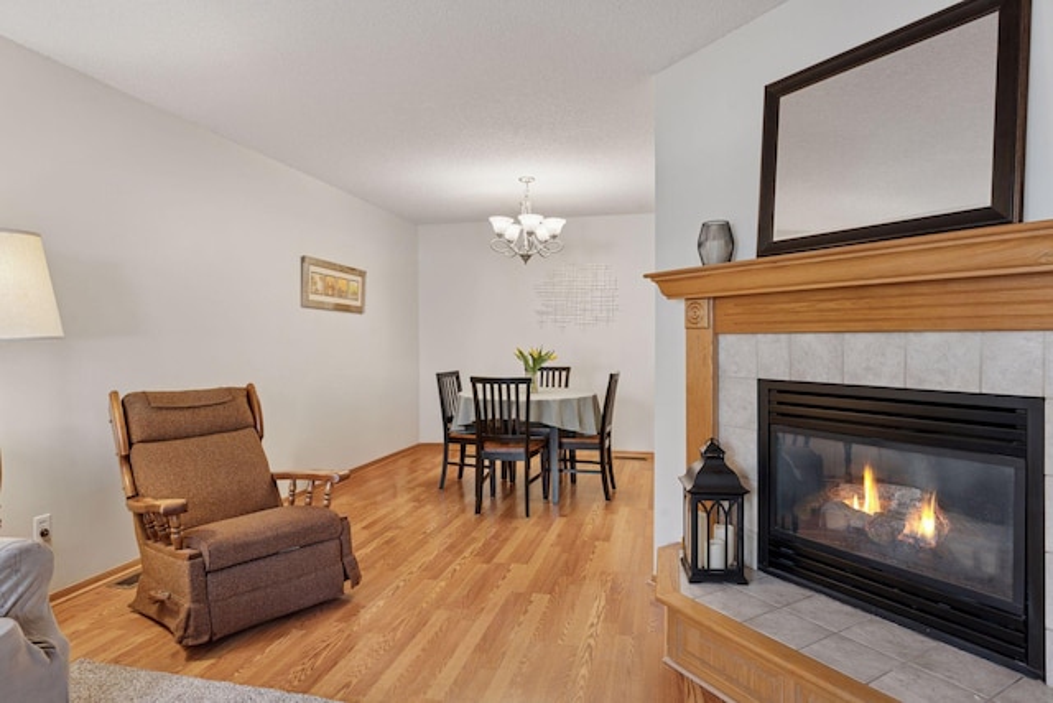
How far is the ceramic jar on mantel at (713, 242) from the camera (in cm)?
250.8
